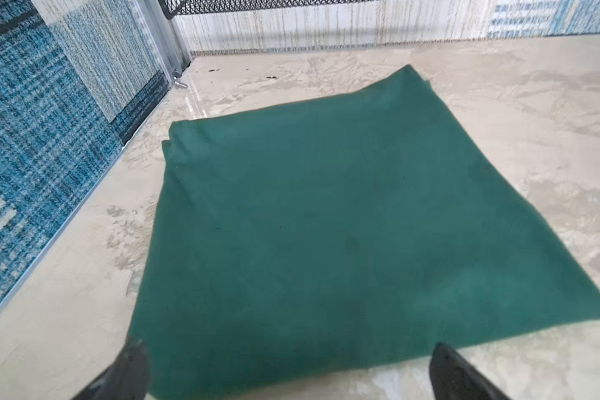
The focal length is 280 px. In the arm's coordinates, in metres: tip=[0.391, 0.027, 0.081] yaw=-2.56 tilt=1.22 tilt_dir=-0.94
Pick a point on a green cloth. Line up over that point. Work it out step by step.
Green cloth: at (348, 242)
Where the gripper would land: (305, 399)
Gap right in the image ≈ 0.034 m
Gap up in the image ≈ 0.083 m
Image right, in the arm's axes = (cos(yaw), sin(yaw)) = (cos(-2.56), sin(-2.56)) = (-0.836, -0.549)
Image up, in the arm's axes = (-sin(yaw), cos(yaw)) = (0.549, -0.836)
Move = gap right · image right + gap up · image up = 0.034 · (-0.836, -0.549) + 0.083 · (0.549, -0.836) = (0.017, -0.088) m
New position = tip + move = (0.391, 0.027) + (0.017, -0.088) = (0.408, -0.061) m
Length of the move = √(0.017² + (-0.088)²) = 0.090 m
Lined up to begin with (within 0.02 m)? 0.090 ≥ 0.02, so no
